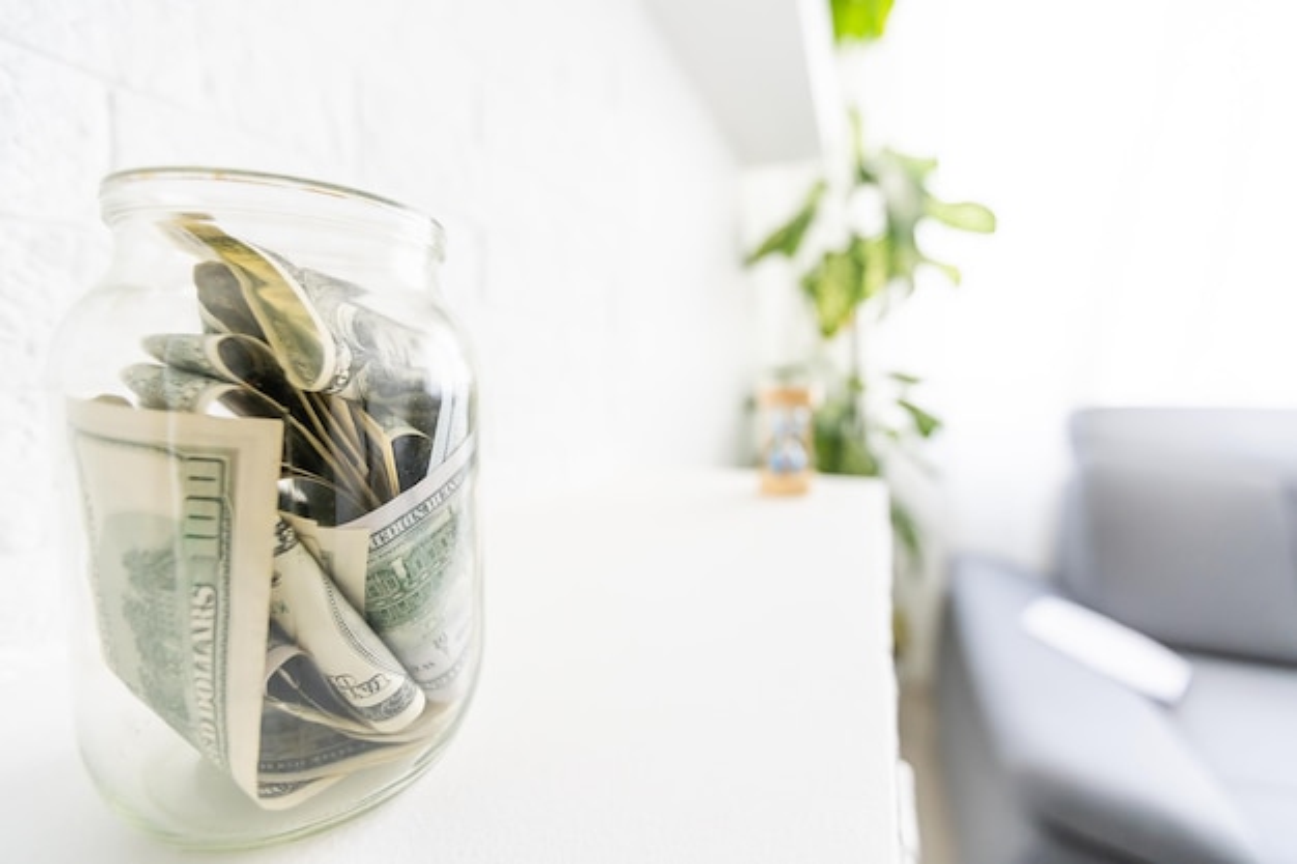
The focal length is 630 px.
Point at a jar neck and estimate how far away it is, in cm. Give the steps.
Location: (282, 218)
Edges: (100, 189), (440, 251)
Size in pixels = √((440 - 100)² + (251 - 189)²) = 346 px
Real size ≈ 10.1 cm
Depth = focal length × real size / size in pixels = 630 × 10.1 / 346 = 18.4 cm
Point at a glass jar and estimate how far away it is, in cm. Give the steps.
Location: (268, 504)
Edges: (262, 175), (268, 840)
Size in pixels = √((268 - 262)² + (840 - 175)²) = 665 px
Real size ≈ 17.5 cm
Depth = focal length × real size / size in pixels = 630 × 17.5 / 665 = 16.6 cm
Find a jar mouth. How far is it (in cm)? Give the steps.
Location: (262, 199)
Edges: (104, 183), (440, 224)
Size in pixels = √((440 - 104)² + (224 - 183)²) = 338 px
Real size ≈ 9.4 cm
Depth = focal length × real size / size in pixels = 630 × 9.4 / 338 = 17.5 cm
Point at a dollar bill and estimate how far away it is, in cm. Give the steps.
Location: (183, 566)
Edges: (154, 413), (249, 794)
Size in pixels = √((249 - 154)² + (794 - 413)²) = 393 px
Real size ≈ 9.6 cm
Depth = focal length × real size / size in pixels = 630 × 9.6 / 393 = 15.4 cm
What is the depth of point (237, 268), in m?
0.157
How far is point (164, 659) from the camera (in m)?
0.159
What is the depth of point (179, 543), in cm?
15.5
